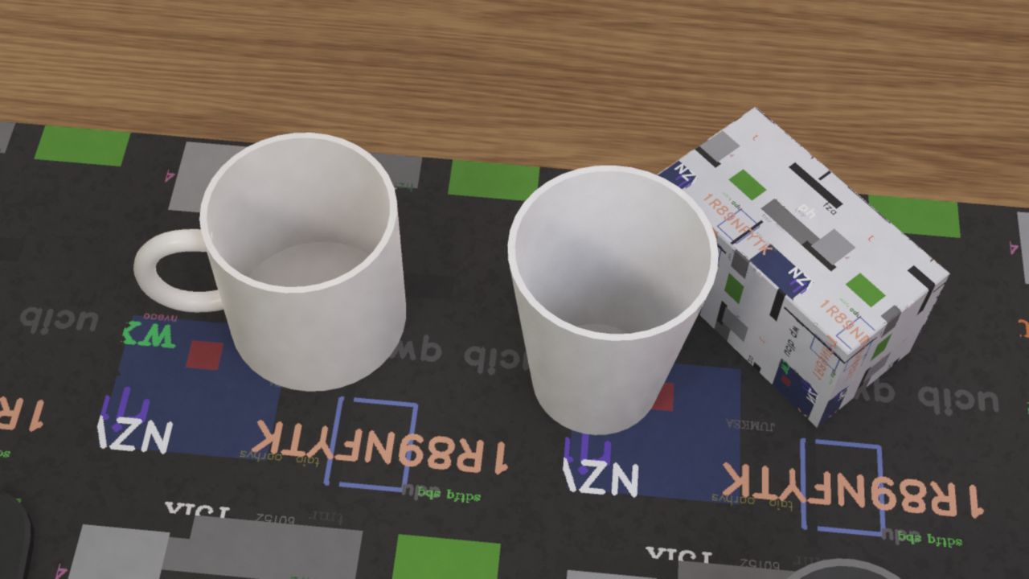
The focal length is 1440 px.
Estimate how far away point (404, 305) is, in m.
0.713
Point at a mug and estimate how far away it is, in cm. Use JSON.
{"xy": [297, 240], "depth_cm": 73.8}
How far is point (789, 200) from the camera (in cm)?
67.8
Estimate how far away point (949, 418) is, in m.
0.699
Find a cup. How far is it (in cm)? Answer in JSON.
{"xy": [608, 282], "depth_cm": 69.4}
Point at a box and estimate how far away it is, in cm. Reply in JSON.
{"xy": [804, 267], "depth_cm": 65.8}
